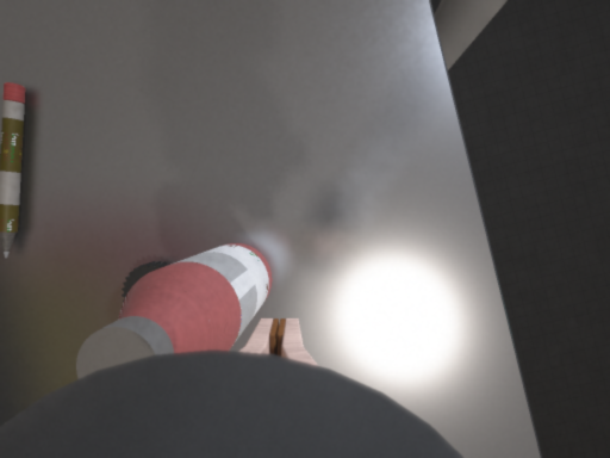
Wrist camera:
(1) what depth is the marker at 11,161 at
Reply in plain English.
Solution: Its depth is about 294 mm.
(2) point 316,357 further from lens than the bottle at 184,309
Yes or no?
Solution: yes
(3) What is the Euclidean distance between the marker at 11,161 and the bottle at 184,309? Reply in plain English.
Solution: 234 mm
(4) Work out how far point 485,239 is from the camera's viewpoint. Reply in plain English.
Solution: 283 mm or so.
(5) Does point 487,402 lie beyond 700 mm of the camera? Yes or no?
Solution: no
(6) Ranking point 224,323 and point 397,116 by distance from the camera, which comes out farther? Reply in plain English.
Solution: It's point 397,116.
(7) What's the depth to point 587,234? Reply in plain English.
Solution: I'd estimate 1020 mm.
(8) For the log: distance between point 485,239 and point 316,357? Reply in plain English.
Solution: It comes to 155 mm.
